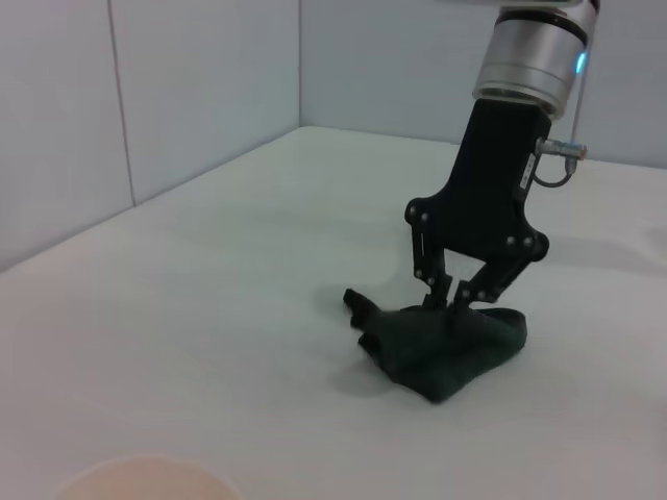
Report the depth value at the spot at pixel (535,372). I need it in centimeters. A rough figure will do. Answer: Depth: 41 cm.
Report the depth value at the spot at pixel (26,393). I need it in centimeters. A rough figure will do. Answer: Depth: 39 cm.
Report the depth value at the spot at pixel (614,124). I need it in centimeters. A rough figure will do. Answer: Depth: 85 cm.
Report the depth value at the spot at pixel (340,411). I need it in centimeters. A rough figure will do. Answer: Depth: 37 cm.
